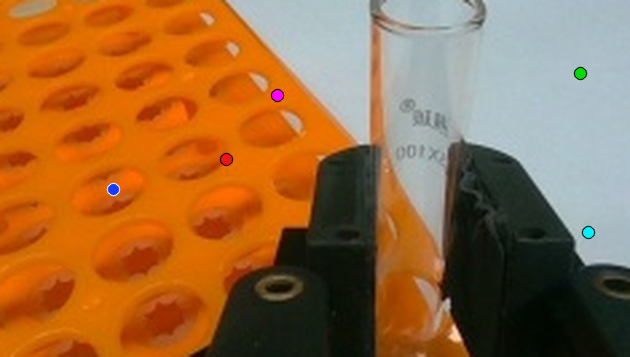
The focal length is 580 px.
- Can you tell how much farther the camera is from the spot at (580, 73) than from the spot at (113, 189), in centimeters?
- about 9.6 cm
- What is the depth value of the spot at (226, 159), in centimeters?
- about 15.7 cm
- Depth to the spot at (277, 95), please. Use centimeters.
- about 17.5 cm
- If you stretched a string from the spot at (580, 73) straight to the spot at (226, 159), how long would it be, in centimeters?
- about 17.4 cm
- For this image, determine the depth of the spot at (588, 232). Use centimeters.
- about 18.8 cm
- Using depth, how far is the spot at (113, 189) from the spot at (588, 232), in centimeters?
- about 14.7 cm
